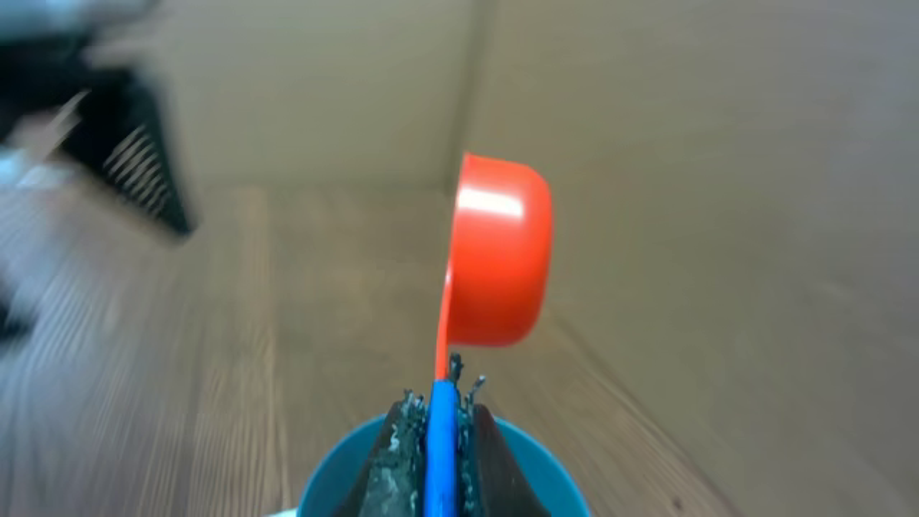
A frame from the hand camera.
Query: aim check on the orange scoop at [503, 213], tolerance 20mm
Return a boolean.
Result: false
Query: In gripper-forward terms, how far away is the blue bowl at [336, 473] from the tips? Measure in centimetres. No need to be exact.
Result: 14cm
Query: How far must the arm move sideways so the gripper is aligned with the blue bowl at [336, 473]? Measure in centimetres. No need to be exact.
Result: left 8cm
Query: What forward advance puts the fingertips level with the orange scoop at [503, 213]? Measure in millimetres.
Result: 54mm
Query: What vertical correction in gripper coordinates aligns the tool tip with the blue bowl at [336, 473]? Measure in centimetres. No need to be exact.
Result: down 18cm
